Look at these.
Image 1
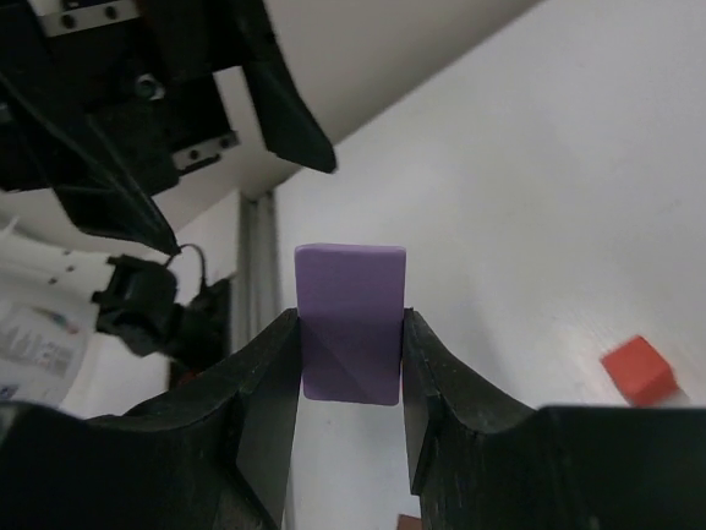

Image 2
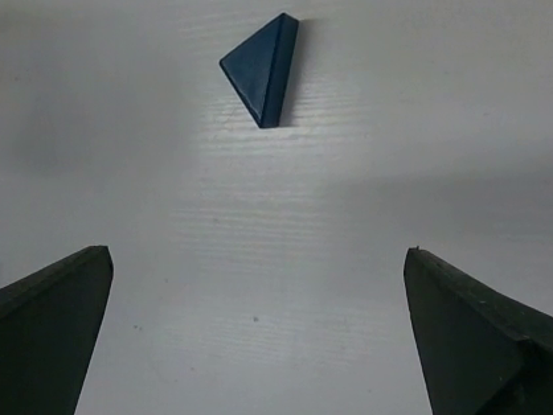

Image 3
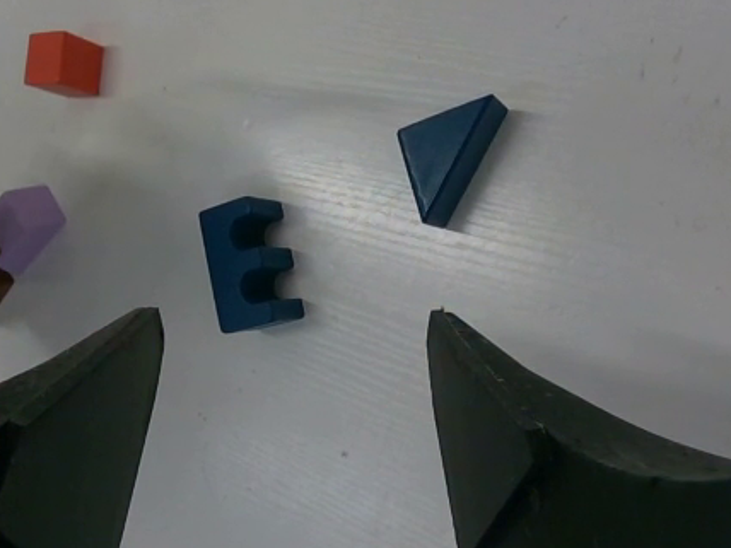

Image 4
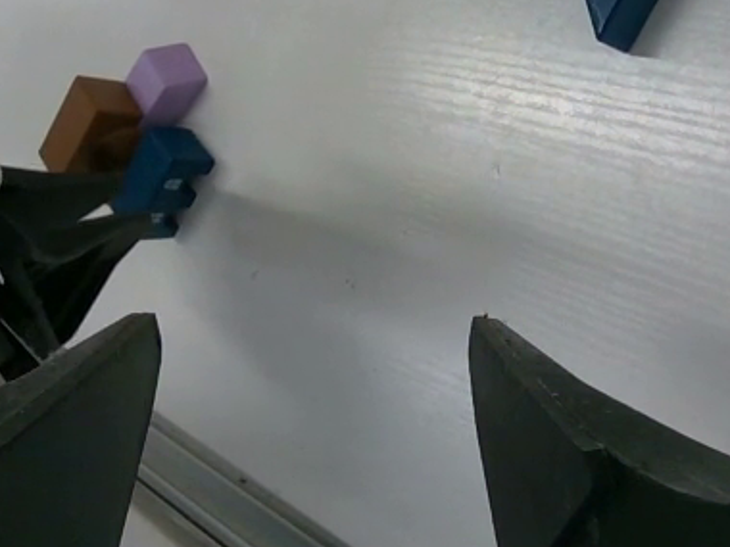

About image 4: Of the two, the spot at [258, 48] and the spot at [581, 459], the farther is the spot at [258, 48].
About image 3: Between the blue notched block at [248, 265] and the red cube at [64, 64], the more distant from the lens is the red cube.
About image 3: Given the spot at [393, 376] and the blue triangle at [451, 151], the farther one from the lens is the spot at [393, 376].
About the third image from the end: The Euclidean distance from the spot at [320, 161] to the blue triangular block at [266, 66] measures six centimetres.
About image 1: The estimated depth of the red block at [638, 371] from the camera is twenty-nine centimetres.
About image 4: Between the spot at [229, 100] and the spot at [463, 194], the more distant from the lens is the spot at [229, 100].
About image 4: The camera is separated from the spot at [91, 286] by thirty-five centimetres.
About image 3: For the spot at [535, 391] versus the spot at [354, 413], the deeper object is the spot at [354, 413].
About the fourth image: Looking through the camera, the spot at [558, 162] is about twenty-nine centimetres away.
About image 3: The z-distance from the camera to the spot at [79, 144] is thirty-eight centimetres.
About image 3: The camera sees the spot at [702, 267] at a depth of twenty-six centimetres.
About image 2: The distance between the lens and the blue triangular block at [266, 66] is twenty-five centimetres.
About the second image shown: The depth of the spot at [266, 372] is thirty-one centimetres.
